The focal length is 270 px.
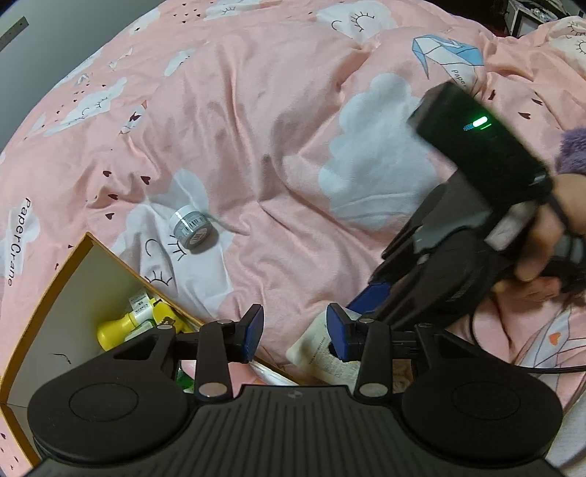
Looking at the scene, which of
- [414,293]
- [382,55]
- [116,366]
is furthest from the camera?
[382,55]

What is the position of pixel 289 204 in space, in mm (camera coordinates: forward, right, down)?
(277, -5, -41)

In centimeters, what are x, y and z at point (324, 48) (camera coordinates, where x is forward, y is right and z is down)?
(24.2, 3.3, -21.5)

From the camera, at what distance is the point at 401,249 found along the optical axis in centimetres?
18.9

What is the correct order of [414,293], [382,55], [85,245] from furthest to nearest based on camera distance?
[382,55], [85,245], [414,293]

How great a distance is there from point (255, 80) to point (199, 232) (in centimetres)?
17.4

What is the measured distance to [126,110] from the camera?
39.9cm

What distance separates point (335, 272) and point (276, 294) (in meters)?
0.058

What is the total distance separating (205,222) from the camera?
0.931 ft

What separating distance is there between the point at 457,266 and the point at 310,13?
0.543 m

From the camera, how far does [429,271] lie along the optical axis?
134 mm

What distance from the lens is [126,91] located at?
0.446m

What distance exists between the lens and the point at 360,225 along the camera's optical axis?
0.256 m

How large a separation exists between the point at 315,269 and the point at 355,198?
7.4cm

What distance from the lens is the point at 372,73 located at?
217 millimetres

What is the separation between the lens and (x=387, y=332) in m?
0.093

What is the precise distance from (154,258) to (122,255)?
0.038 m

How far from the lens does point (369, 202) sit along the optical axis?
9.51 inches

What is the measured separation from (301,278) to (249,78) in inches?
8.53

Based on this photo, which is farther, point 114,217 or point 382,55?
point 114,217

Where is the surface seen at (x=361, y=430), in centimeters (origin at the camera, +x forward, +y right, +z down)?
(4.5, 1.4, 3.8)

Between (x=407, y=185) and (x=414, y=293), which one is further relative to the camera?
(x=407, y=185)

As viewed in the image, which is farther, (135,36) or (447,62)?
(135,36)
